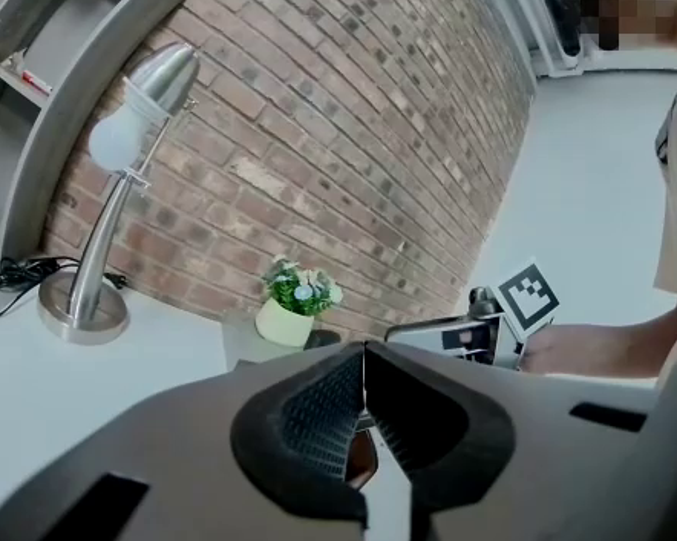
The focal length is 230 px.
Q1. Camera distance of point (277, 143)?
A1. Roughly 46.2 cm

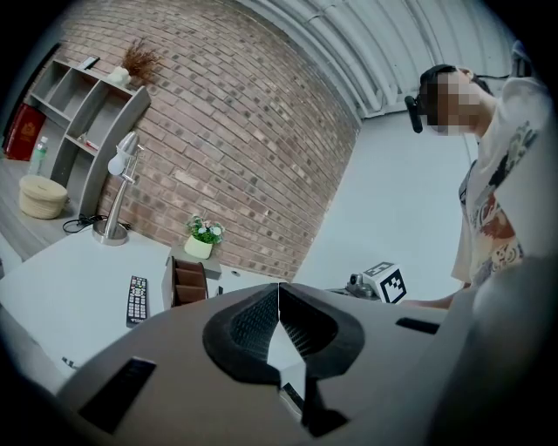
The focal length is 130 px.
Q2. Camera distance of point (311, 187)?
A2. Roughly 98.1 cm

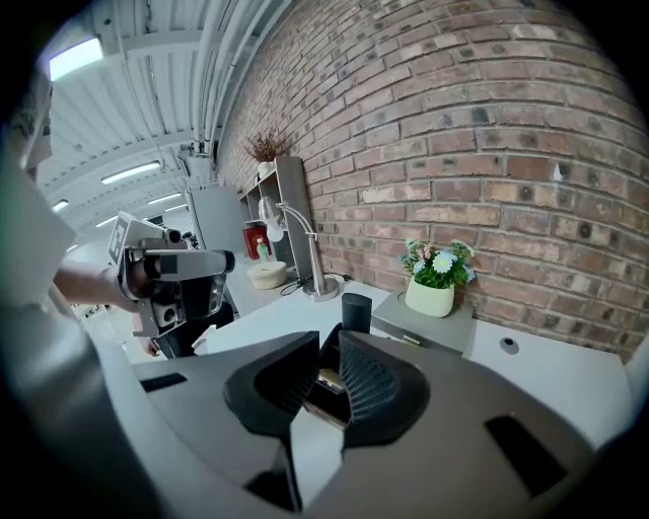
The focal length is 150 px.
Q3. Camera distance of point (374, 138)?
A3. Roughly 39.1 cm

